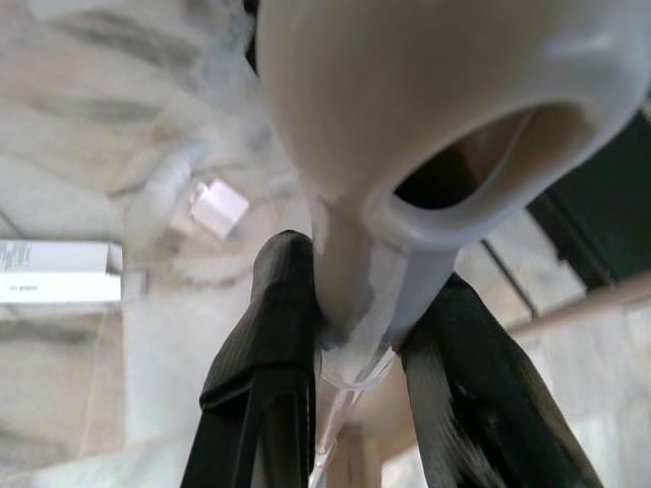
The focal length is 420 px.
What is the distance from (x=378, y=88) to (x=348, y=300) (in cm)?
3.2

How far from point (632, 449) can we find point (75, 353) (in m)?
1.18

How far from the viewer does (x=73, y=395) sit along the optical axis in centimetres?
67.0

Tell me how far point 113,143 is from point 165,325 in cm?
37.7

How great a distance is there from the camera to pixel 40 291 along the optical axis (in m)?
0.68

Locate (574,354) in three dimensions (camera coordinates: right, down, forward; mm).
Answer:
(593, 268, 1006)

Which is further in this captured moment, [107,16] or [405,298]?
[107,16]

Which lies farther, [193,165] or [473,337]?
[193,165]

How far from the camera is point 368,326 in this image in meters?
0.07

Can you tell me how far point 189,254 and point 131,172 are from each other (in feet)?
0.66

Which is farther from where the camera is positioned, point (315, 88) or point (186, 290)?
point (186, 290)

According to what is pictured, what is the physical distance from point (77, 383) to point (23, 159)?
17.00 inches

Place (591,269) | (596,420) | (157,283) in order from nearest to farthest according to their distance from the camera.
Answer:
(591,269) → (157,283) → (596,420)

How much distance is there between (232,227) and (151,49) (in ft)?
1.43

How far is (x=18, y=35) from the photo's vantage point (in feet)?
2.73

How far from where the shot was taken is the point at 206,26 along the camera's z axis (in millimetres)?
942

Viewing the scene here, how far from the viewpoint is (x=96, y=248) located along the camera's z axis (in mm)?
736

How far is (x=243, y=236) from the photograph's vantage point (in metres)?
0.83

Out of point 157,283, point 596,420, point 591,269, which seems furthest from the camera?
point 596,420

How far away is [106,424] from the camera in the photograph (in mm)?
672

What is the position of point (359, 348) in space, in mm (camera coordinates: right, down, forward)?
(6, 20, 80)

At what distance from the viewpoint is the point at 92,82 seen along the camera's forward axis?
2.758ft

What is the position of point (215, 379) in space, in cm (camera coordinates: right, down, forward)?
(-1.7, 2.0, 6.2)
